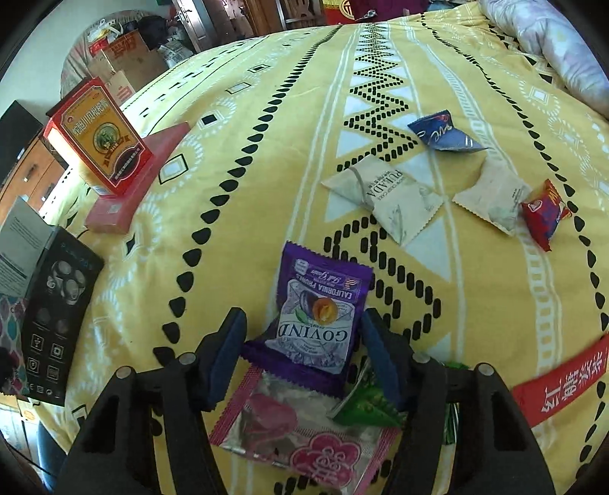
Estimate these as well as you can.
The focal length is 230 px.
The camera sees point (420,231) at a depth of 131 millimetres.
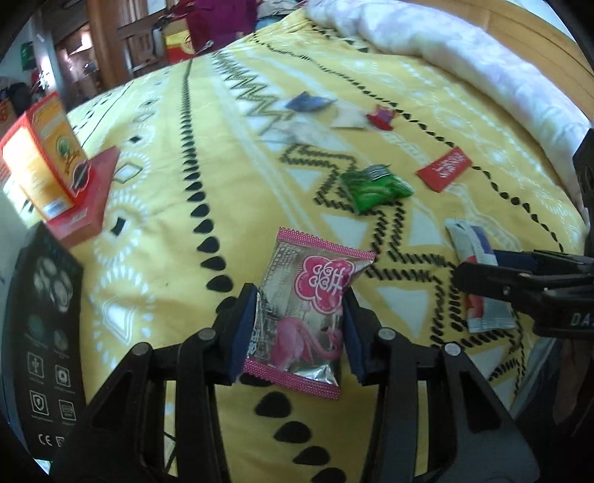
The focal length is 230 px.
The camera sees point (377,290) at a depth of 143 millimetres.
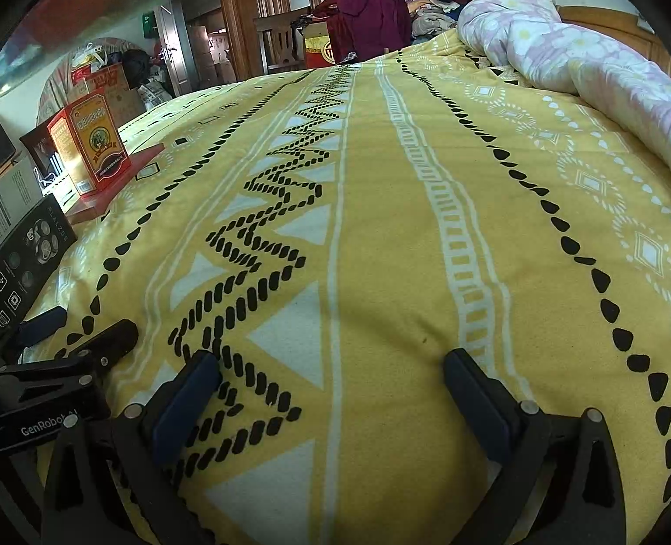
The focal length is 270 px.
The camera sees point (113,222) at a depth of 203 millimetres.
